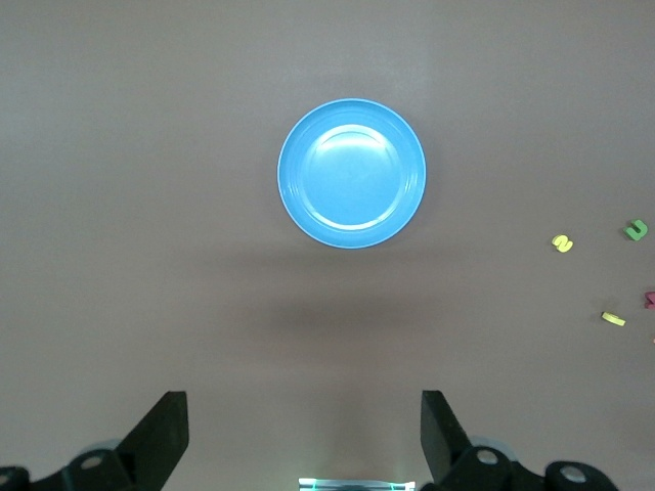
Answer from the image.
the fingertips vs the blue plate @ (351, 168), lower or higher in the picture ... lower
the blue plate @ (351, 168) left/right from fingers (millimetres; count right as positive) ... +38
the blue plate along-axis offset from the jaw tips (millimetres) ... 393
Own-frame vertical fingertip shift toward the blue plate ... up
